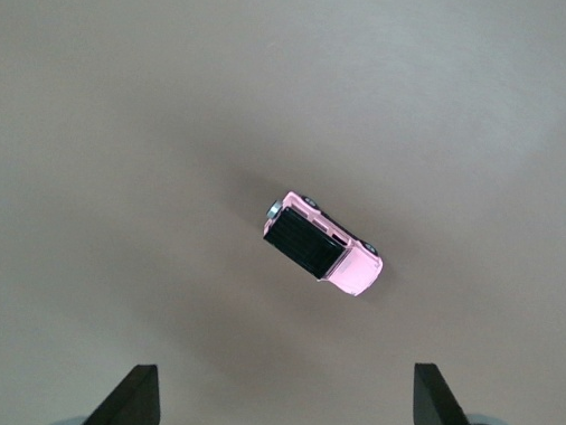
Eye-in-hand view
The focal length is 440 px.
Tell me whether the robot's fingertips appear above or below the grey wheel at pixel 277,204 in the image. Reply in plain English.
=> The robot's fingertips appear below the grey wheel at pixel 277,204 in the image.
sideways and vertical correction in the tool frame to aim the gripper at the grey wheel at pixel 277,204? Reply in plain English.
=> The sideways and vertical offset from the gripper's axis to the grey wheel at pixel 277,204 is 2.7 cm to the left and 4.2 cm up.
